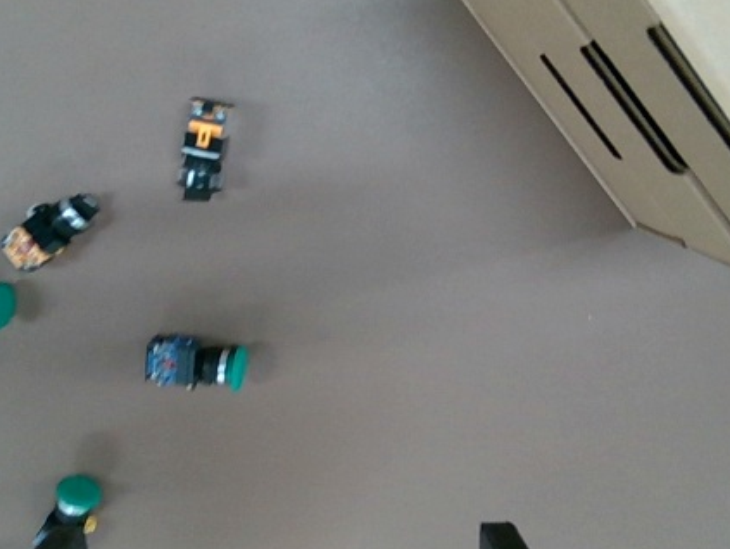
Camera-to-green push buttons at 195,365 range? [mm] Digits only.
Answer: 541
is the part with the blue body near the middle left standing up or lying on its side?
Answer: it's lying on its side.
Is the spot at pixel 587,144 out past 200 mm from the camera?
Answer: Yes.
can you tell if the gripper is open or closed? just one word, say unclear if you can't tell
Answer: unclear
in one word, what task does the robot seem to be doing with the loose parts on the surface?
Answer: sorting
